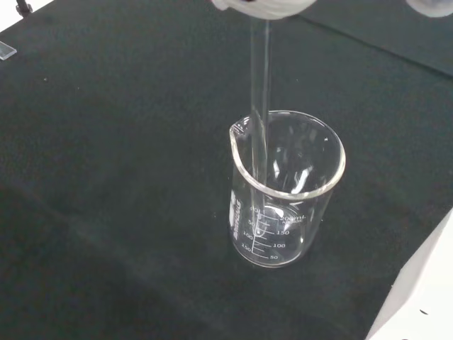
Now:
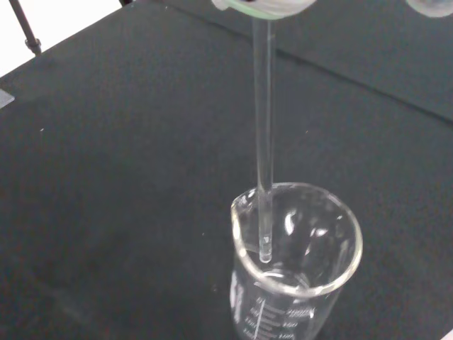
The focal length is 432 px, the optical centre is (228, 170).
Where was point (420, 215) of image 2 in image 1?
[402, 151]
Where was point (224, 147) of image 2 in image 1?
[219, 94]
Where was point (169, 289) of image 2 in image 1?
[173, 216]
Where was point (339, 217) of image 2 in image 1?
[326, 139]
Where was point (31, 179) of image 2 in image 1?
[38, 123]
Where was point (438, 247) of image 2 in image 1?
[417, 178]
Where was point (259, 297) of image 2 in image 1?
[255, 206]
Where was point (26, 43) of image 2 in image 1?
[17, 9]
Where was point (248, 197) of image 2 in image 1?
[243, 124]
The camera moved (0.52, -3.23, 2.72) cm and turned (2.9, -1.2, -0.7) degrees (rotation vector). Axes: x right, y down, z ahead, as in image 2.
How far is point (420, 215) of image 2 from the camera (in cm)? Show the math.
In image 1: (402, 151)
Lens distortion: small
Corrected for the turn = (402, 151) rotated by (-2.9, 1.2, 0.7) degrees = (413, 175)
Shift in y = 175 - 215 = -40 px
Pixels from centre = 175 - 170 = 5 px
Depth = (focal length * move down - pixels from centre * move ahead) / shift = (432 * (-3.23) - 5 * 2.72) / (-40) = (-1395.36 - 13.6) / (-40) = -1408.96 / (-40) = 35.2 cm
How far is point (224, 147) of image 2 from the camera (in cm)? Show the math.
In image 1: (219, 94)
Lens distortion: small
Corrected for the turn = (219, 94) rotated by (-2.9, 1.2, 0.7) degrees = (229, 116)
Shift in y = 116 - 147 = -31 px
Pixels from centre = 116 - 170 = -54 px
Depth = (focal length * move down - pixels from centre * move ahead) / shift = (432 * (-3.23) - (-54) * 2.72) / (-31) = (-1395.36 - (-146.88)) / (-31) = -1248.48 / (-31) = 40.3 cm
